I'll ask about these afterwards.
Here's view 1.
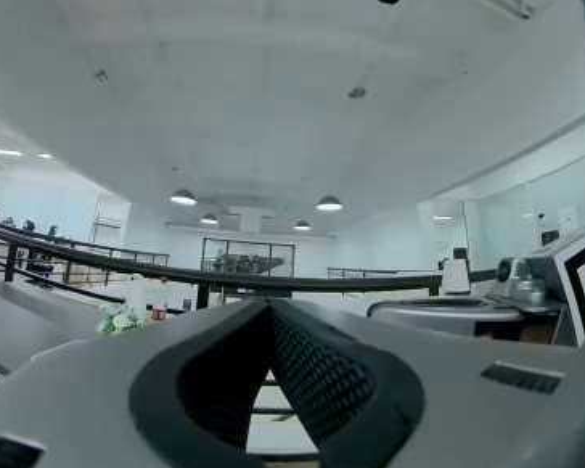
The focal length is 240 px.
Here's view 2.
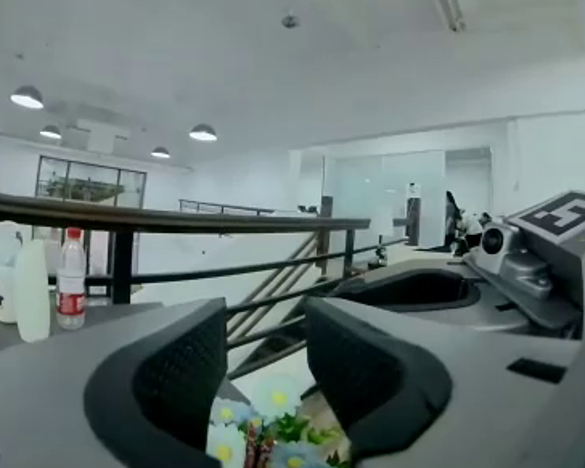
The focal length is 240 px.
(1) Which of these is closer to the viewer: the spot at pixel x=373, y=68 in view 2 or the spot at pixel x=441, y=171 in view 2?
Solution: The spot at pixel x=373, y=68 in view 2.
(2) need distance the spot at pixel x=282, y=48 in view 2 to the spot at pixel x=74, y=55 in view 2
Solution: 3.75 m.
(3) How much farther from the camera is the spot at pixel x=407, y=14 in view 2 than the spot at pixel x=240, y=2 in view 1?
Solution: 0.35 m.
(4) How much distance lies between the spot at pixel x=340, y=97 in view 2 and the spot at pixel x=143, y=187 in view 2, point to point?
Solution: 5.04 m.
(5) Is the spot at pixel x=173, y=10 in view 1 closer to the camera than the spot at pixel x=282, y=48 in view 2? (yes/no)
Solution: Yes.
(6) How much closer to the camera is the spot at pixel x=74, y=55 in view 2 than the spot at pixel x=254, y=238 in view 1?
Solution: 4.53 m.
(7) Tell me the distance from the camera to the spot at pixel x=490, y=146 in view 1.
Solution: 2.38 m.
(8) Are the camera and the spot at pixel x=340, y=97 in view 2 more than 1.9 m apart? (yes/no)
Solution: Yes.
